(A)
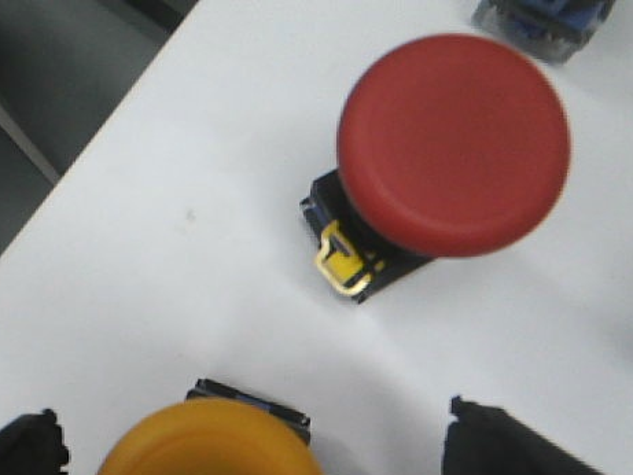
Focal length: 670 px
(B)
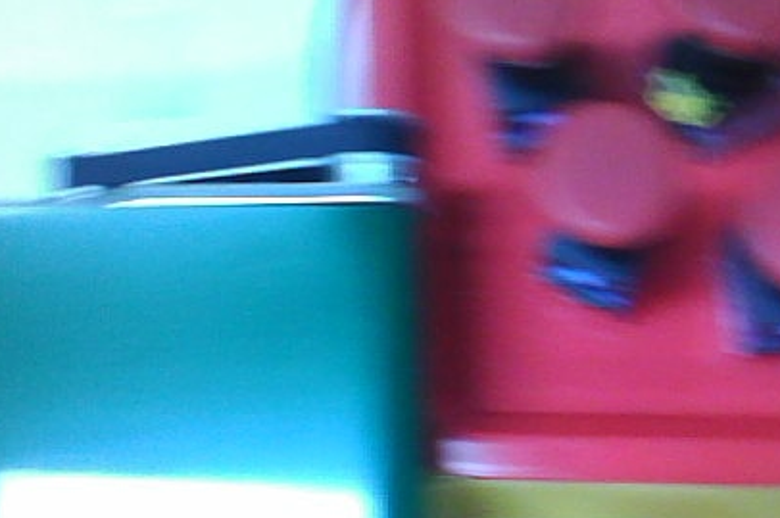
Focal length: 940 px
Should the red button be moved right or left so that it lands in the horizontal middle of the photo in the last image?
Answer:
left
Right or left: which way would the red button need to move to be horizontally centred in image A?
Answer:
left
